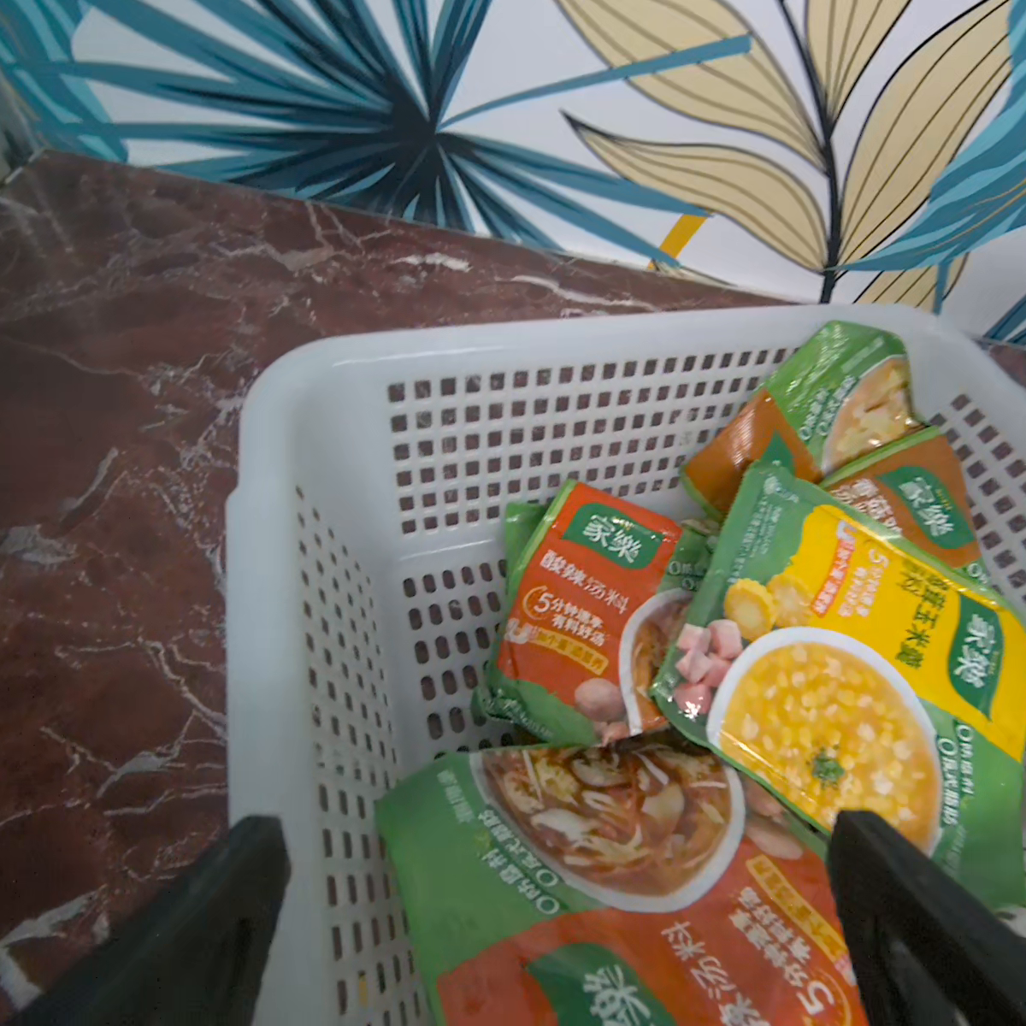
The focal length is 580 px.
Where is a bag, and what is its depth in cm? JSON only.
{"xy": [845, 671], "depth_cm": 24.7}
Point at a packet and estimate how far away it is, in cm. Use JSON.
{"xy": [828, 408], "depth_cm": 28.6}
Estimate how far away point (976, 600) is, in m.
0.258
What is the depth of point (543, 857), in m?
0.176
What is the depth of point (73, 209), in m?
0.381
